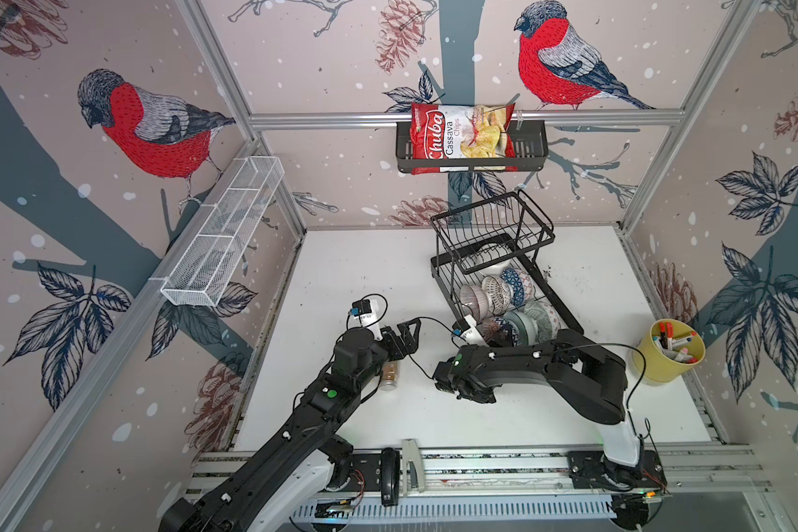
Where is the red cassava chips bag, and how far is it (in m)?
(438, 131), 0.888 m
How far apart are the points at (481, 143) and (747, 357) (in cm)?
79.8
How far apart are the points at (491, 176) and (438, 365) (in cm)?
65.0
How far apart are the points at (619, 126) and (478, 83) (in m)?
0.433
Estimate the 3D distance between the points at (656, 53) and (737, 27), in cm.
15.7
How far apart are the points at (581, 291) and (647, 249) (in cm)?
31.3
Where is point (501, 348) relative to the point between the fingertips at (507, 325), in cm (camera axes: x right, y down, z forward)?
-3.0, 3.0, -9.9
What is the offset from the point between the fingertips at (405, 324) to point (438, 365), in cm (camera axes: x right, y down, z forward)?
8.1, 8.1, -4.8
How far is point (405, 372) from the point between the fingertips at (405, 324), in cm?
16.4
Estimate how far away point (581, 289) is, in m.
1.062
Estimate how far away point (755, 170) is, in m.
0.737
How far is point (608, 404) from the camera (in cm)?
48.4
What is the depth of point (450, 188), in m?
1.163
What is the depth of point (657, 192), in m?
1.116
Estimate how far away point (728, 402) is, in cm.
83.6
